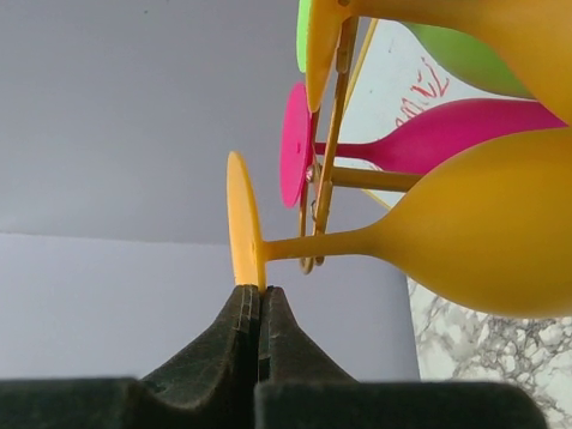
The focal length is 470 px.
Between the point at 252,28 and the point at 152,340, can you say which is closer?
the point at 252,28

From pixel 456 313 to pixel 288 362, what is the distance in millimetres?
747

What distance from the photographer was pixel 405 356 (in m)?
0.950

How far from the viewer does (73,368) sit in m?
0.854

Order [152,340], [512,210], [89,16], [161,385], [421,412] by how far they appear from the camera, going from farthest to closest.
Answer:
1. [152,340]
2. [89,16]
3. [512,210]
4. [161,385]
5. [421,412]

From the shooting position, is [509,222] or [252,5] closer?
[509,222]

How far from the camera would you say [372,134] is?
60.8 cm

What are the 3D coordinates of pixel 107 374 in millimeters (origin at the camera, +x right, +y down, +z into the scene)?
(-334, 299, 856)

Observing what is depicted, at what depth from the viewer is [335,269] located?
105.1cm

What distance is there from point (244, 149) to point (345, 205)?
10.26 inches

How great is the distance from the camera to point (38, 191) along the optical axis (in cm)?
85.1

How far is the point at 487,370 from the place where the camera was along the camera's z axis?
655mm

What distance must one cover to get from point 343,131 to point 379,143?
1.156 feet

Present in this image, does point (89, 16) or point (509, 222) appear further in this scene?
point (89, 16)

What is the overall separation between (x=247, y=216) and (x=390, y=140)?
0.498 feet

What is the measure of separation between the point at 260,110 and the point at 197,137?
0.114 m

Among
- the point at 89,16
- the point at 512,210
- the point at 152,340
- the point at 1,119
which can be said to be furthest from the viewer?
the point at 152,340

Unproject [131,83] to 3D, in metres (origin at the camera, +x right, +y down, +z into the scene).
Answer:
(-0.213, -0.180, 0.650)

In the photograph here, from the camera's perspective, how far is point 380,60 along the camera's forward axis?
0.517 meters

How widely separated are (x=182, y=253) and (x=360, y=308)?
15.82 inches

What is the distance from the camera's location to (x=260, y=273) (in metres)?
0.149

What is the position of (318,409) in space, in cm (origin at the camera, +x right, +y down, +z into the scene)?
(0.2, 1.3, 3.1)

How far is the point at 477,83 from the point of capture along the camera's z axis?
0.906 ft
